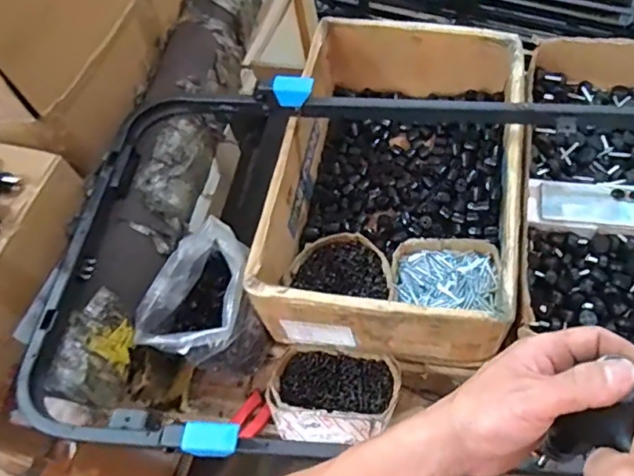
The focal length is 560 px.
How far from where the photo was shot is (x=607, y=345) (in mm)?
364

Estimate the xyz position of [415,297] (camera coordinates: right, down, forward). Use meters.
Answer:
(0.144, 0.086, 0.793)

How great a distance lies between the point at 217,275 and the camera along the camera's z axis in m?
0.881

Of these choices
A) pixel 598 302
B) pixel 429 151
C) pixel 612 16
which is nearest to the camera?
pixel 598 302

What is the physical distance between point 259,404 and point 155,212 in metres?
0.312

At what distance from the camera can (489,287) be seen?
780mm

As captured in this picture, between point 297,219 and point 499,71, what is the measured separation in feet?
1.479

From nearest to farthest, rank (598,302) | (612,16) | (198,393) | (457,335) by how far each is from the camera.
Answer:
(457,335), (598,302), (198,393), (612,16)

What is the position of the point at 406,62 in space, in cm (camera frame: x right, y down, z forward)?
(16.0, -30.7, 97.7)

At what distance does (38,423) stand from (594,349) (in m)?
0.591

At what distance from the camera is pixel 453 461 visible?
1.201 feet

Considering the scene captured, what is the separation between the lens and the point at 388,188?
97.3cm

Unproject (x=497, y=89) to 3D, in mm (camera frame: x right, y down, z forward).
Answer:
(331, -272, 992)

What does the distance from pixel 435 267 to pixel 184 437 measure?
0.430m

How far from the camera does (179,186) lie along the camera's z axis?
2.813 feet

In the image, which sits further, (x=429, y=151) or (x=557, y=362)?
(x=429, y=151)

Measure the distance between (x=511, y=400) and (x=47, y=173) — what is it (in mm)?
653

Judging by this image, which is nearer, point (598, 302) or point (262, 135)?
point (598, 302)

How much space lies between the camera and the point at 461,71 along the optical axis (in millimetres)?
985

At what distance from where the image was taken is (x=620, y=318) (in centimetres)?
76.7

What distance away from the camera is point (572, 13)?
149.9cm

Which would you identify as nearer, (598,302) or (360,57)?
(598,302)

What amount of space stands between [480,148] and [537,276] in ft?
0.844
